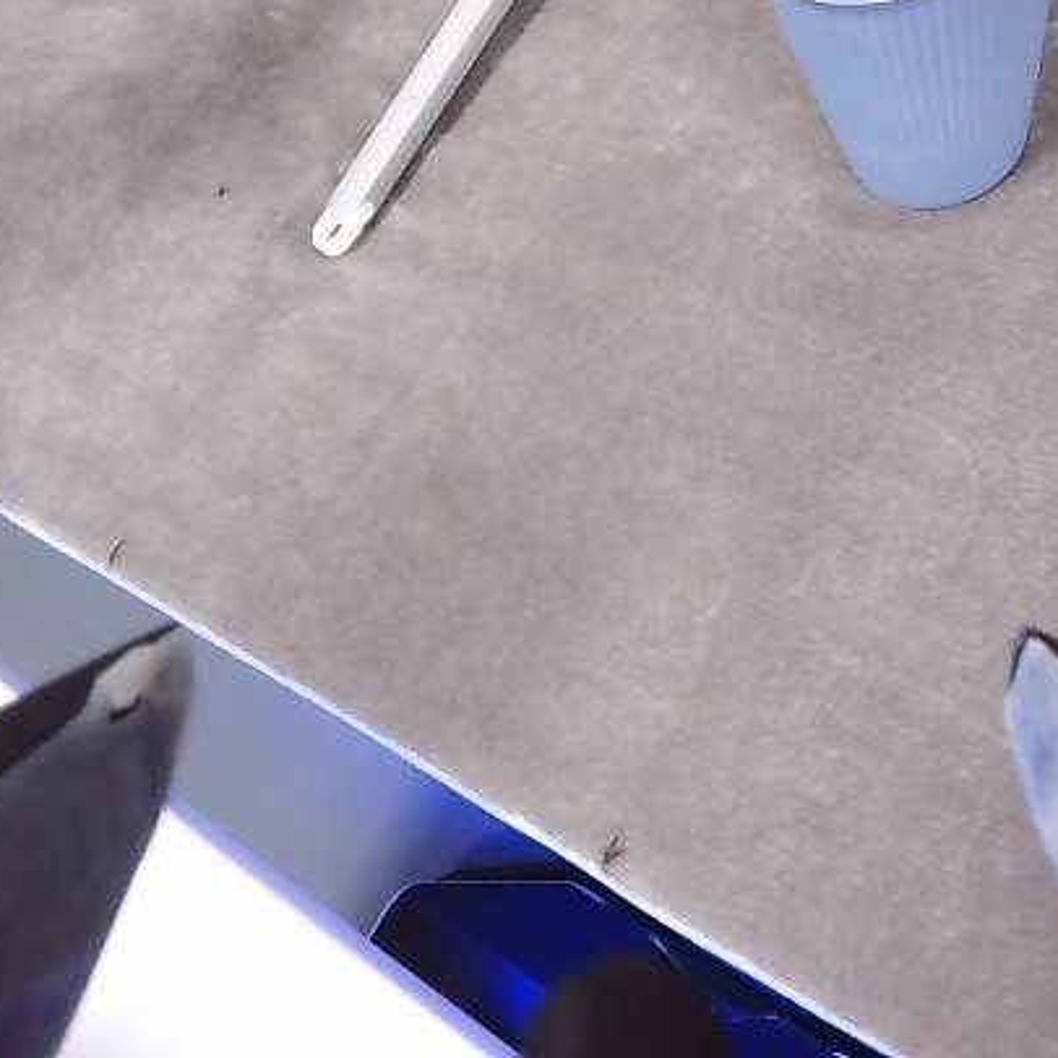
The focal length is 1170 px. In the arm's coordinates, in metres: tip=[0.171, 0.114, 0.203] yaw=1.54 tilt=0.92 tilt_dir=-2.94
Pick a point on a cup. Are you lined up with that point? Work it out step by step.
Cup: at (915, 19)
Spot straight below the gripper: (828, 902)
Error right in the image: about 0.051 m
Error up in the image: about 0.185 m
Image right, in the arm's axes = (cos(yaw), sin(yaw)) = (cos(1.54), sin(1.54)) = (0.031, 1.000)
Image up, in the arm's axes = (-sin(yaw), cos(yaw)) = (-1.000, 0.031)
Move = error right * image right + error up * image up = 0.051 * (0.031, 1.000) + 0.185 * (-1.000, 0.031) = (-0.183, 0.057) m
Target = tip + move = (0.171, 0.114) + (-0.183, 0.057) = (-0.012, 0.171) m
Distance to move = sqrt((-0.183)^2 + 0.057^2) = 0.192 m
Lined up (within 0.02 m)? 0.192 >= 0.02, so no
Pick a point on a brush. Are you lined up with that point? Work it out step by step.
Brush: at (444, 66)
Spot straight below the gripper: (828, 902)
Error right in the image: about -0.122 m
Error up in the image: about 0.310 m
Image right, in the arm's axes = (cos(yaw), sin(yaw)) = (cos(1.54), sin(1.54)) = (0.031, 1.000)
Image up, in the arm's axes = (-sin(yaw), cos(yaw)) = (-1.000, 0.031)
Move = error right * image right + error up * image up = -0.122 * (0.031, 1.000) + 0.310 * (-1.000, 0.031) = (-0.314, -0.112) m
Target = tip + move = (0.171, 0.114) + (-0.314, -0.112) = (-0.143, 0.002) m
Distance to move = sqrt((-0.314)^2 + (-0.112)^2) = 0.333 m
Lined up (within 0.02 m)? 0.333 >= 0.02, so no
